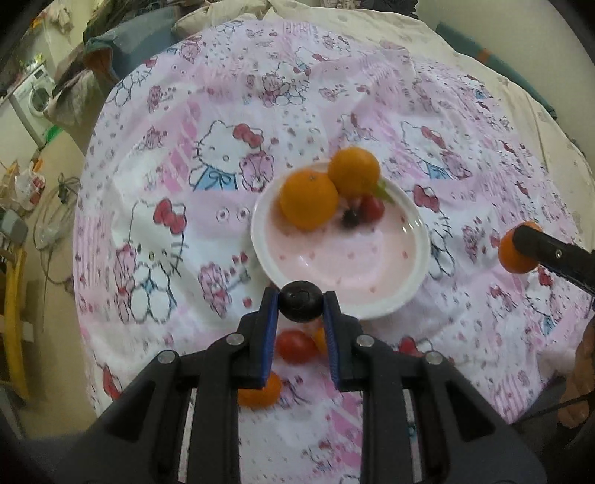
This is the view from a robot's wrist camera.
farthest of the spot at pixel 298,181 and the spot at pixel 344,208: The spot at pixel 344,208
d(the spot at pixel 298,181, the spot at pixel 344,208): 7.5 cm
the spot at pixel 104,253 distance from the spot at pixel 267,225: 21.6 cm
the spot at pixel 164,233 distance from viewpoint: 20.9 cm
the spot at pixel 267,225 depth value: 23.9 cm
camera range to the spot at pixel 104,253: 21.2 cm
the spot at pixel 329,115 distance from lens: 32.2 cm
